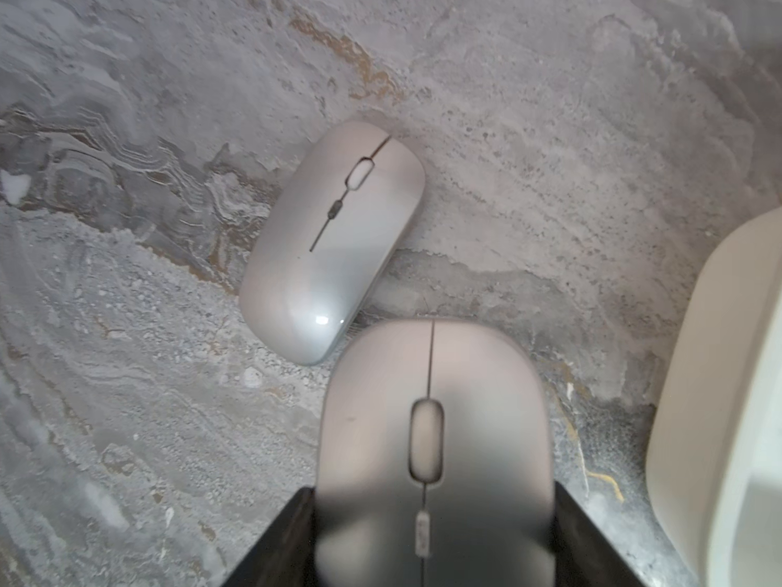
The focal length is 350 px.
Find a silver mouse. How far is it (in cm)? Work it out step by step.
Position in the image: (344, 209)
Edges: (264, 342), (389, 135)
Span in the image = √((389 − 264)² + (342 − 135)²) = 242 px
Real span ≈ 10.4 cm
Distance from the camera = focal length × real span ÷ span in the image = 350 × 10.4 ÷ 242 = 15.0 cm
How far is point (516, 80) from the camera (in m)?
0.16
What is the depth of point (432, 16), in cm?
16.9
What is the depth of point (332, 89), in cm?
17.6
